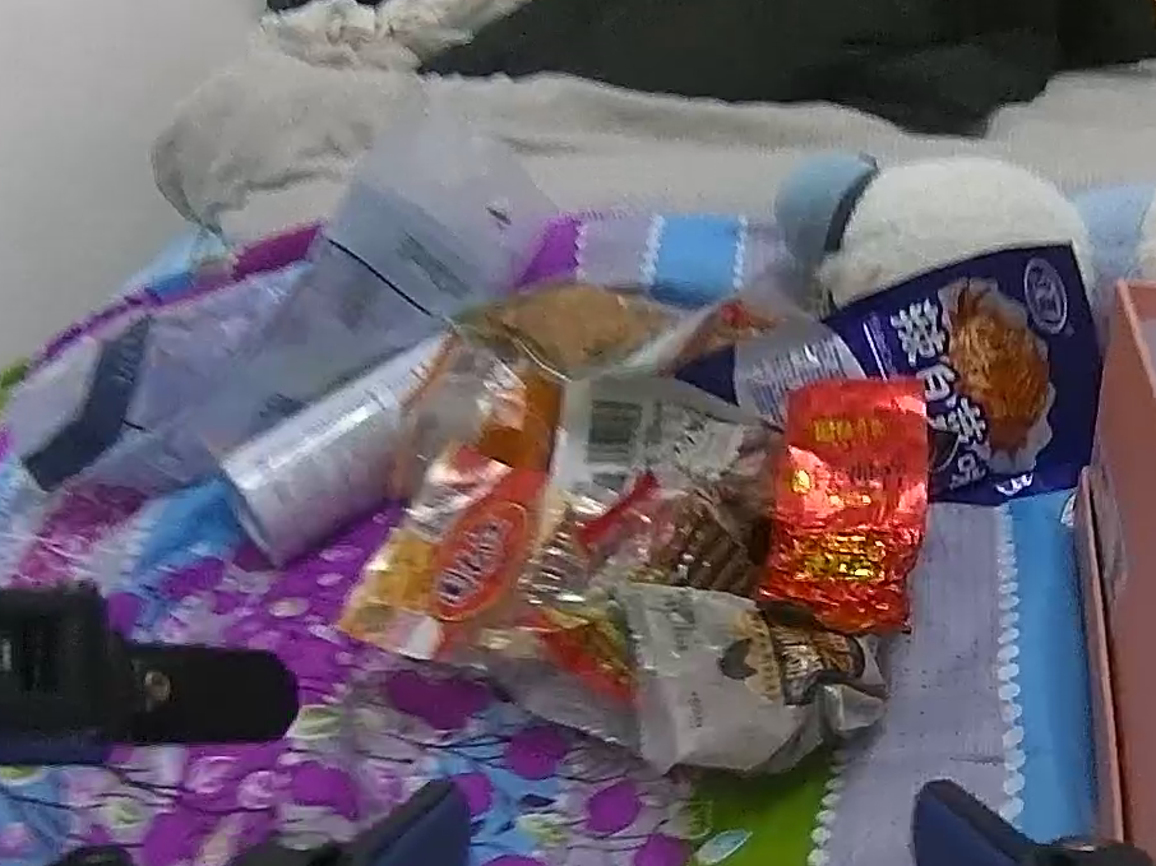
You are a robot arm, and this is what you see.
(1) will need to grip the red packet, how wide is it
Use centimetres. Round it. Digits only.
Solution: 6
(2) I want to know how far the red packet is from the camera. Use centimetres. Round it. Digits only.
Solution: 35
